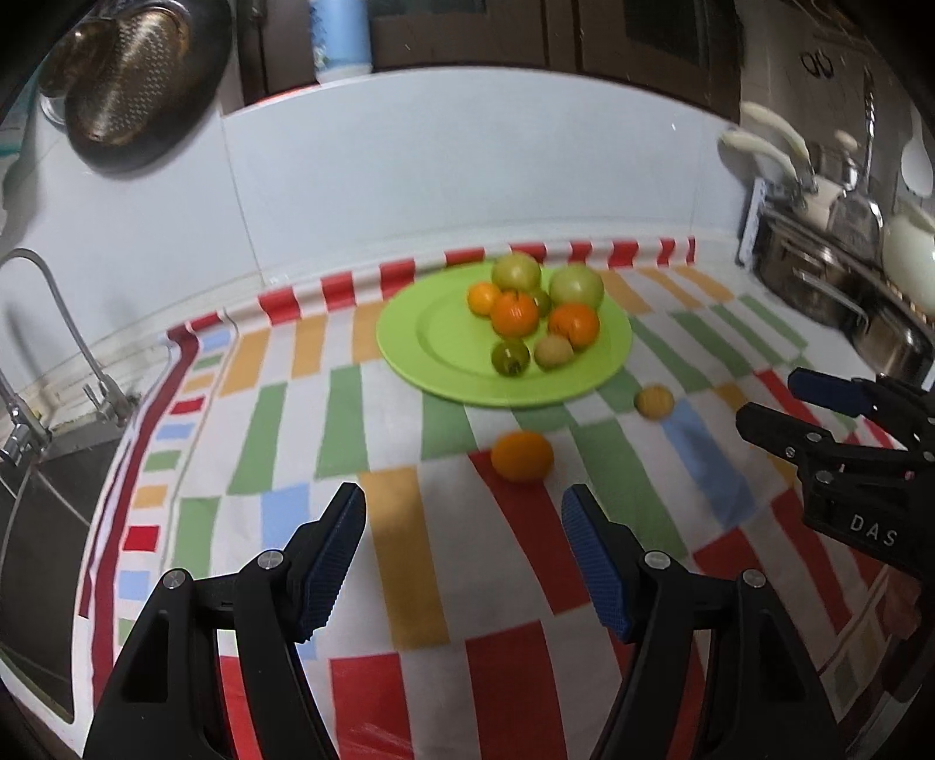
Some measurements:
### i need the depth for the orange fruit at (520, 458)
That's 19.0 cm.

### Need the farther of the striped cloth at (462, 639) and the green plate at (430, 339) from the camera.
The green plate sits farther back.

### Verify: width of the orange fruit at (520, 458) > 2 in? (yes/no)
No.

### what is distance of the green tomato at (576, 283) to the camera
About 28.2 cm from the camera.

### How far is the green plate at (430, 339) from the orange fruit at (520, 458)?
The distance is about 15.3 cm.

